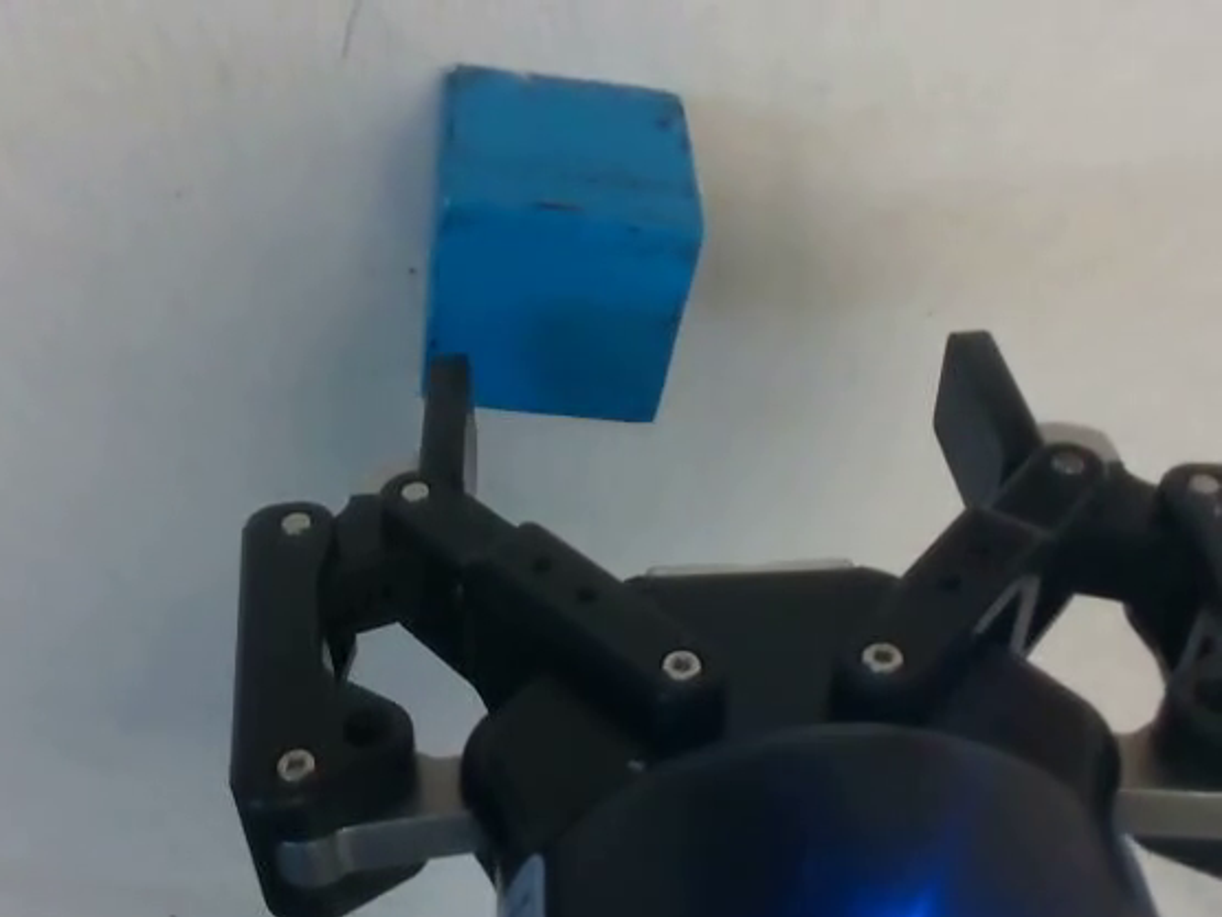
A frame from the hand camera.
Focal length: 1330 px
The blue block at pixel (563, 245) is approximately 4.9 cm in width.
The estimated length of the blue block at pixel (563, 245) is 6.9 cm.
In camera coordinates, the blue block at pixel (563, 245) has a depth of 24.9 cm.
